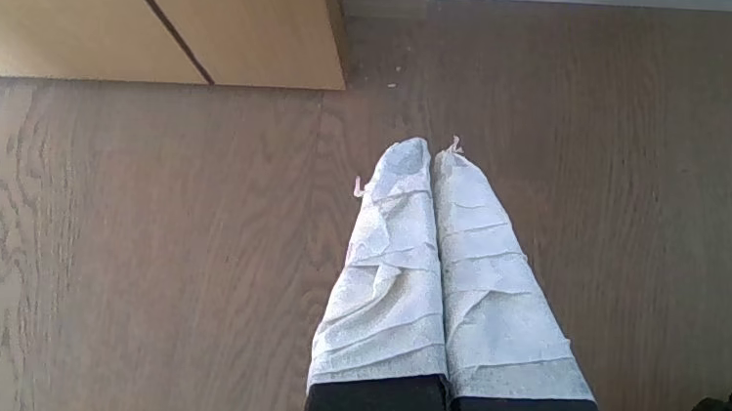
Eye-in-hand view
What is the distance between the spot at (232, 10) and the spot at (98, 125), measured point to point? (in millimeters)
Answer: ~288 millimeters
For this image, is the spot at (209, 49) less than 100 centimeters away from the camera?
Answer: Yes.
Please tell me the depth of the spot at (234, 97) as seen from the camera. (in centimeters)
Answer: It's about 75.3 centimeters away.
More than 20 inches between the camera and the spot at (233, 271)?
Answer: Yes.
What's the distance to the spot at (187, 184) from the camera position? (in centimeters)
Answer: The depth is 73.4 centimeters.
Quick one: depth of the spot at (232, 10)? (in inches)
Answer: 22.1 inches or so.
